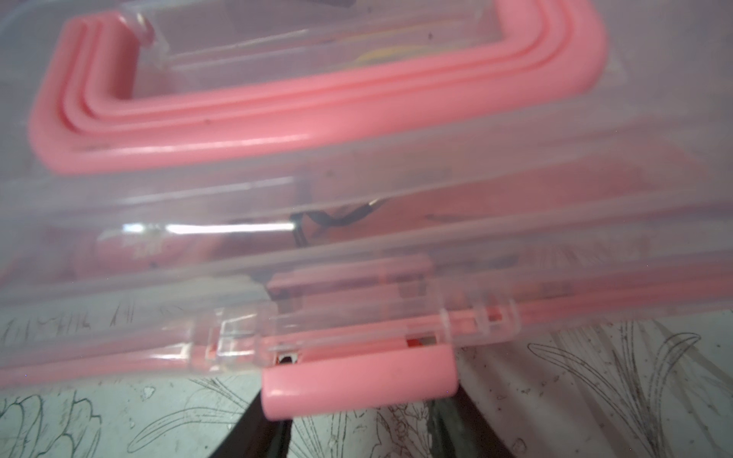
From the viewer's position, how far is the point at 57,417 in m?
0.140

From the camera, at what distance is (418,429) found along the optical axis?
0.125 metres

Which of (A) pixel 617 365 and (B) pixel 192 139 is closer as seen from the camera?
(B) pixel 192 139

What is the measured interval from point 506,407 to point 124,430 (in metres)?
0.197

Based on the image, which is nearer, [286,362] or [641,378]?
[286,362]

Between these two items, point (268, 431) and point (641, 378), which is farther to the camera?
point (641, 378)

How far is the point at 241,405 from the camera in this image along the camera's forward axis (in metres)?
0.135

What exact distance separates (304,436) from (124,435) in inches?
3.77

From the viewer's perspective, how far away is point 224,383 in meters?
0.140

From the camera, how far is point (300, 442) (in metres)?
0.127

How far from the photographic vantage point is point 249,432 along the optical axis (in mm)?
63

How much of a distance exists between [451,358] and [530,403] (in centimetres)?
10.3

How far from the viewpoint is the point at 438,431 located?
0.086 metres

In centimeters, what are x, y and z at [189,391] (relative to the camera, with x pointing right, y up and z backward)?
(-9.3, -8.5, -14.0)

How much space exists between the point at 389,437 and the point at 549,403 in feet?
0.262

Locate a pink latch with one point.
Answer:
(357, 381)

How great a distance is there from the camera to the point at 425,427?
0.411 ft

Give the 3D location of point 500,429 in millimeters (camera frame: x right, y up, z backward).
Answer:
(67, -91, -123)
